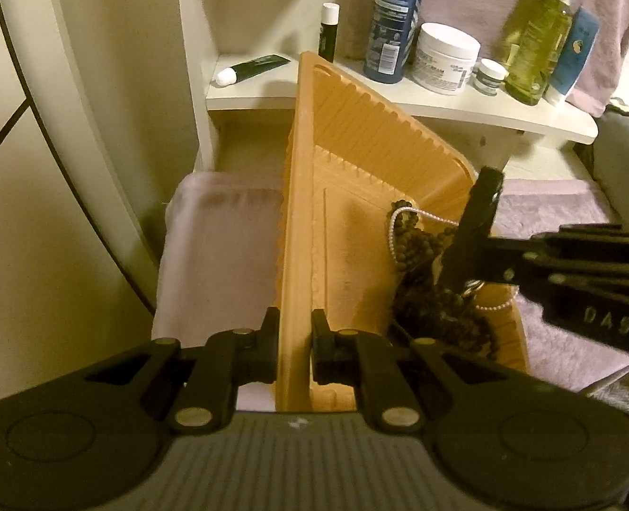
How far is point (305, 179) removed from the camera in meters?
0.170

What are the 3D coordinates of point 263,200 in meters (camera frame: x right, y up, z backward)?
(-0.050, 0.054, -0.343)

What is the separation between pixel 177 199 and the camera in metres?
0.341

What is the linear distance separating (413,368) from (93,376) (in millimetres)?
79

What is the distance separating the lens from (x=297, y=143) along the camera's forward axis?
0.182 meters

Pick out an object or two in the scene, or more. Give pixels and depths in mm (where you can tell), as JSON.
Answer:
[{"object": "white jar", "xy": [446, 56], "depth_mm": 281}, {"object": "orange plastic tray", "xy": [345, 129], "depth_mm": 296}, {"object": "pearl strand", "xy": [425, 213]}, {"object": "small jar", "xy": [491, 77], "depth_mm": 313}, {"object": "white shelf", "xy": [496, 115], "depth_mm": 310}, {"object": "yellow-green bottle", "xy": [538, 48], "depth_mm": 279}]

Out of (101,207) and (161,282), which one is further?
(101,207)

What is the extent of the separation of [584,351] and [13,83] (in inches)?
25.81

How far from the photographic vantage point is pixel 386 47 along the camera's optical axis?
28.0cm

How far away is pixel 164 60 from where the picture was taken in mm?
330

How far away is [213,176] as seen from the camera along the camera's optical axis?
1.142 ft

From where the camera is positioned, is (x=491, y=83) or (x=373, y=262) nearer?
(x=373, y=262)

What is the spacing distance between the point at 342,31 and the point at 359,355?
333 millimetres

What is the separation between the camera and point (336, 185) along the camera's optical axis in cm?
29.8

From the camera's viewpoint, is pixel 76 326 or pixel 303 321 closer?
pixel 303 321

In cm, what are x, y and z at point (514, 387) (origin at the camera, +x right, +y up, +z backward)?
(4.4, -3.0, -6.5)

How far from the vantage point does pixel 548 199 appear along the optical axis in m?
0.391

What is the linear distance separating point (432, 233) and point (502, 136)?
165 millimetres
